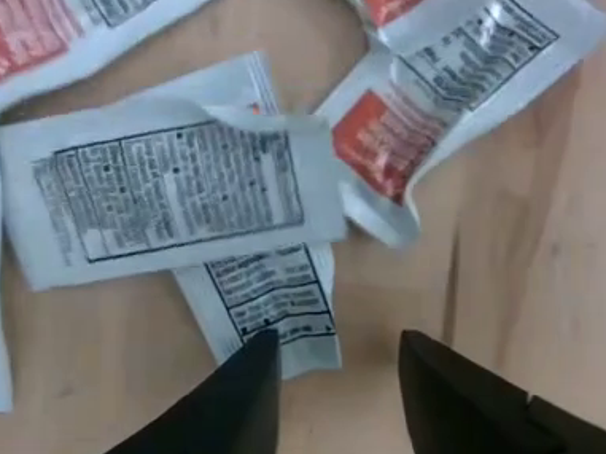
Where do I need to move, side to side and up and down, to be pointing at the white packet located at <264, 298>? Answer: 1.8 cm left and 1.4 cm up.
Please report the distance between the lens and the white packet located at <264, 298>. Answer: It's 10.5 cm away.
